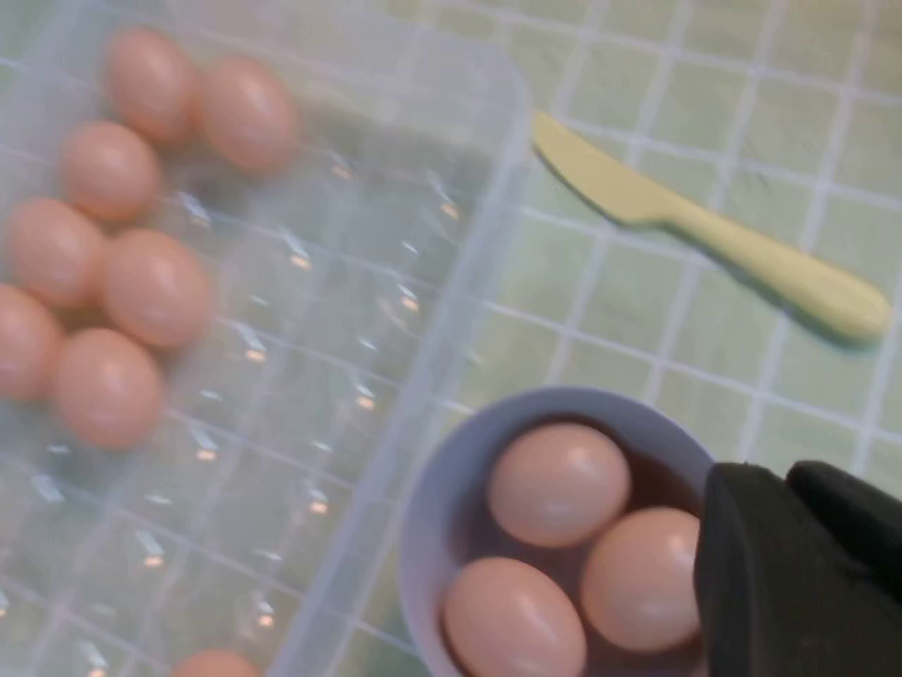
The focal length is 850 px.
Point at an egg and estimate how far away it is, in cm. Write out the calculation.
Position in the image: (512, 624)
Edge pixels: (443, 617), (578, 617)
Size in the image = 578 - 443 = 135 px
Actual size: about 4.7 cm
Distance from the camera = focal length * actual size / size in the image = 850 * 4.7 / 135 = 29.6 cm
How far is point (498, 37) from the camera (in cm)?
42.4
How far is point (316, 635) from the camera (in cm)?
33.7
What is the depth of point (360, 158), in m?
0.41
